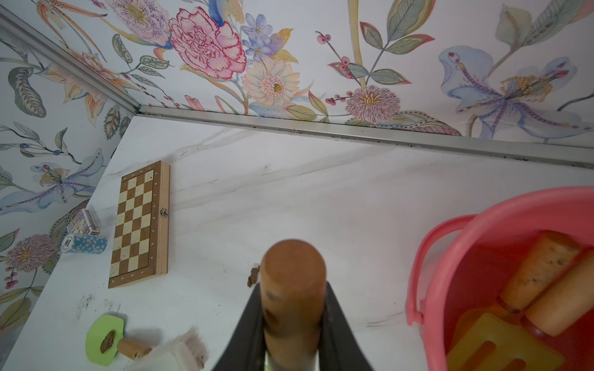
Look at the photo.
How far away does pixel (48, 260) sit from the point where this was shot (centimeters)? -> Its depth is about 57 cm.
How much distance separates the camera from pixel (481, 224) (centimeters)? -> Estimated at 15 cm.
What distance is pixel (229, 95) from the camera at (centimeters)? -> Close to 48 cm.
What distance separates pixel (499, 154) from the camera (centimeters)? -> The camera is 32 cm from pixel (499, 154).
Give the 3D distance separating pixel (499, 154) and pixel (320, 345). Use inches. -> I get 16 in.
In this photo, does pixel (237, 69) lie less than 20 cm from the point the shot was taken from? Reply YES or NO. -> NO
